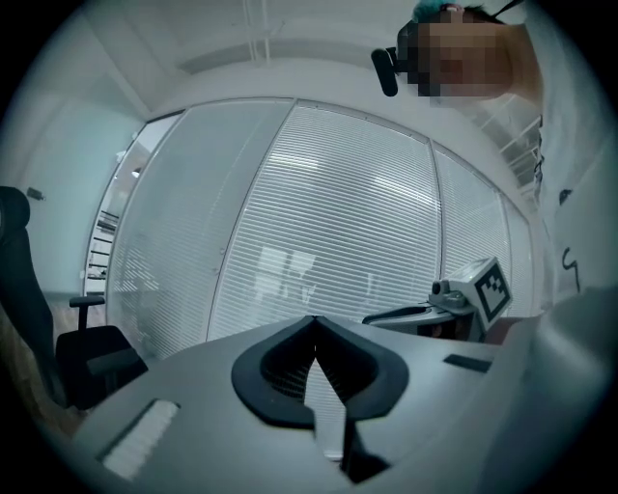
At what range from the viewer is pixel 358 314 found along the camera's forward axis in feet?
1.99

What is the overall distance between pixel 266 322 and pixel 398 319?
0.59 m

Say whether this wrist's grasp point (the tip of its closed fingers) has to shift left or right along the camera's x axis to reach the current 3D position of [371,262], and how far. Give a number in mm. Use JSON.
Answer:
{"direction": "right", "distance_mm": 281}

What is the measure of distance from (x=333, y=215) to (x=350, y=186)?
196mm

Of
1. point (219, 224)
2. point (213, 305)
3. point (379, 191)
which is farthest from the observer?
point (379, 191)

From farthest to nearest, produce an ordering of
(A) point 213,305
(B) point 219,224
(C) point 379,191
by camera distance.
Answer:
(C) point 379,191 → (B) point 219,224 → (A) point 213,305

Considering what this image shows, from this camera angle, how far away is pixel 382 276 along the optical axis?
2.105 ft

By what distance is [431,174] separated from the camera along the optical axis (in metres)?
0.77

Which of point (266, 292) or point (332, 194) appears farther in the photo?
point (332, 194)

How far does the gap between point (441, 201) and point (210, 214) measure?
1.38 metres

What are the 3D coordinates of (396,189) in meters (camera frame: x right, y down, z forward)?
(0.495, -0.326, 0.732)

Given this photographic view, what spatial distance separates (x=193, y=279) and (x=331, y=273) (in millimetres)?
682

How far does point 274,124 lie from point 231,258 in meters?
0.90

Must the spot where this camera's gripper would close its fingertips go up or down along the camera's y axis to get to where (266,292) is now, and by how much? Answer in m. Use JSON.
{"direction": "down", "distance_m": 0.155}

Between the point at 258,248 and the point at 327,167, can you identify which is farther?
the point at 327,167

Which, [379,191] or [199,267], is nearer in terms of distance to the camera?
[199,267]

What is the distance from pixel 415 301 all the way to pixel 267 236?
2.630 feet

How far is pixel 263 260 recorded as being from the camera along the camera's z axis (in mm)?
644

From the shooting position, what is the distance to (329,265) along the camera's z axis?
2.119ft

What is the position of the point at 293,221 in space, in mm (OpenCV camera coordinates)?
(-80, -118, 680)

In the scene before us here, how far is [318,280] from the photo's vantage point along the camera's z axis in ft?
2.08

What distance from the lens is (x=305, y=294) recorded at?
62.0 centimetres

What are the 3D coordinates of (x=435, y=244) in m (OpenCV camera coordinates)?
(0.712, -0.009, 0.679)

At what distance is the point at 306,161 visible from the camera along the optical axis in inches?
29.38

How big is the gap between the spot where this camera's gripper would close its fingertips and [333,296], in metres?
0.55

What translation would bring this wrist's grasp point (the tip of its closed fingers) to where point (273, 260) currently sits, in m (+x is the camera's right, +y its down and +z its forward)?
(-0.171, 0.014, 0.535)

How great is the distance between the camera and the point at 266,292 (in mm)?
618
